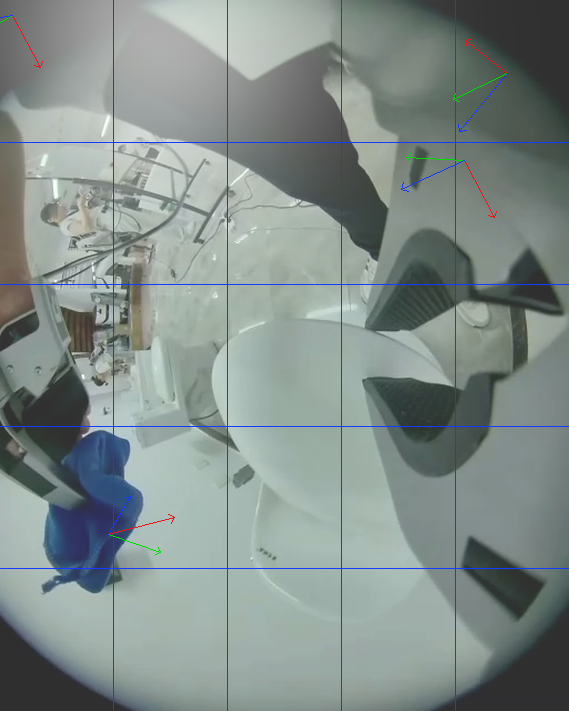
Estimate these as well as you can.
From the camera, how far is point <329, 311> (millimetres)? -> The depth is 705 mm.
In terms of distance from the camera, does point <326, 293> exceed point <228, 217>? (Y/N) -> N
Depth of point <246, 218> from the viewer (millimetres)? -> Around 951 mm.
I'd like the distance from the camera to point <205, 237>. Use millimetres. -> Maybe 1278 mm.
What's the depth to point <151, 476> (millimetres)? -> That's 772 mm.
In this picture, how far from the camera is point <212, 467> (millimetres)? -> The camera is 927 mm from point <212, 467>.
